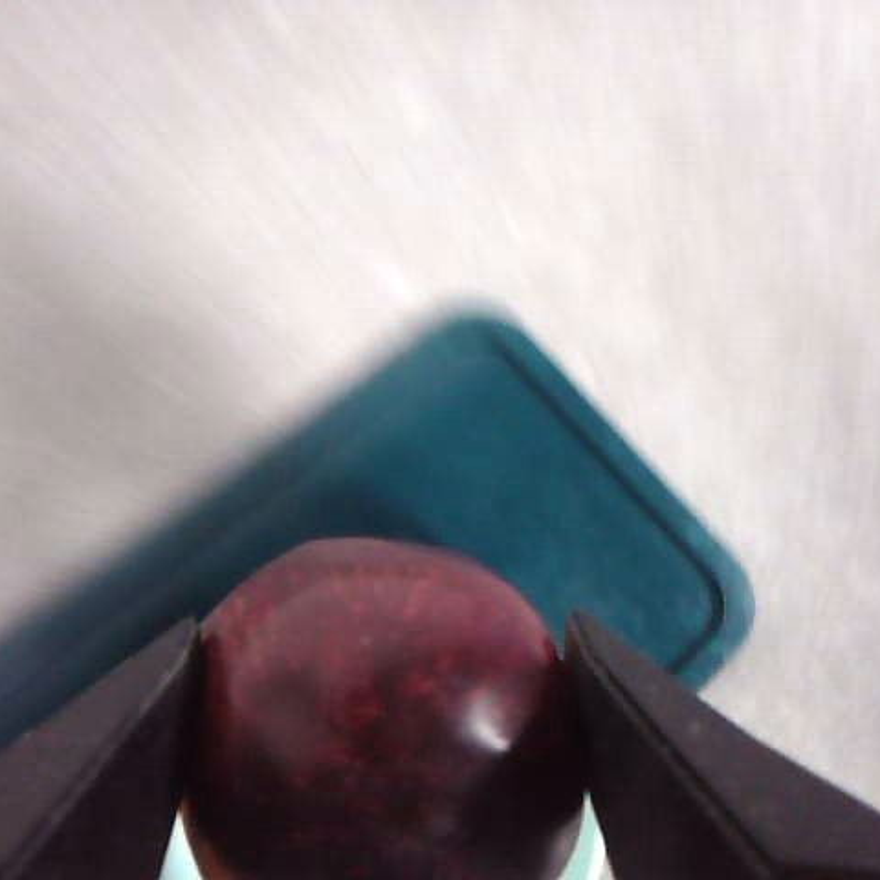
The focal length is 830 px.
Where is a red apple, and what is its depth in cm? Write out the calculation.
Position in the image: (387, 737)
Endpoints: (202, 709), (571, 709)
Apparent size = 571 − 202 = 369 px
True size ≈ 4.8 cm
Distance from the camera = focal length × true size / apparent size = 830 × 4.8 / 369 = 10.8 cm
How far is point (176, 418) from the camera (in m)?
0.30
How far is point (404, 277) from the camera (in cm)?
33.7
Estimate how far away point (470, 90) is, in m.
0.37
